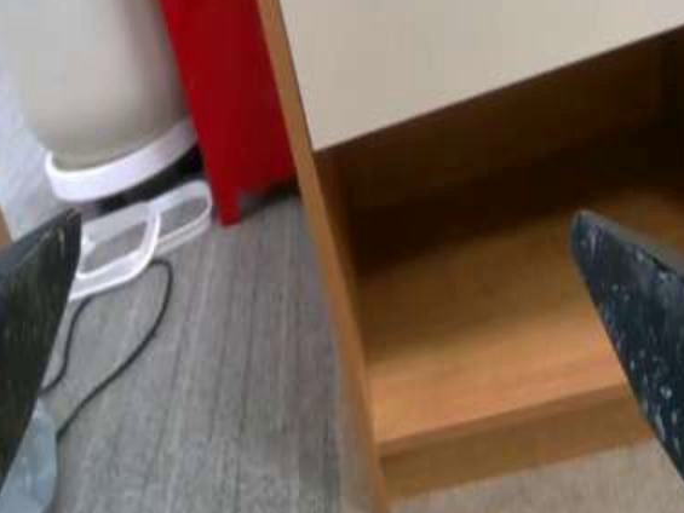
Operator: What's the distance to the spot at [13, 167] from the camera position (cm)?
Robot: The depth is 144.3 centimetres.
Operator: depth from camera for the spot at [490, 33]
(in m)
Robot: Its depth is about 0.362 metres.
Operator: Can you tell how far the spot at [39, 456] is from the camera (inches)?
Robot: Depth: 23.5 inches.
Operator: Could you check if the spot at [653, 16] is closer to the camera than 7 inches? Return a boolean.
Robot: False
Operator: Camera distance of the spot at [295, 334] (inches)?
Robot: Looks like 28.6 inches.
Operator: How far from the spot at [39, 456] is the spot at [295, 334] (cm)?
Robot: Roughly 30.6 centimetres.
